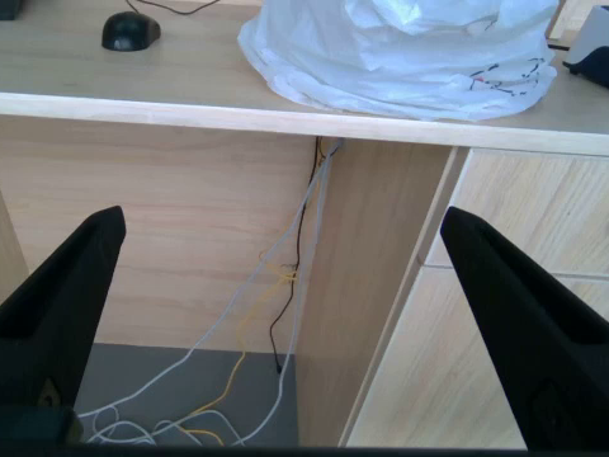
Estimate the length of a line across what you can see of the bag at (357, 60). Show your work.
Physical size ≈ 23.8 cm
Opposite edges: (249, 60), (551, 60)
Apparent size = 551 − 249 = 302 px
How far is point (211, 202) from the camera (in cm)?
89.8
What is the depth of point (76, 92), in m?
0.330
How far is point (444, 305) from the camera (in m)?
0.425
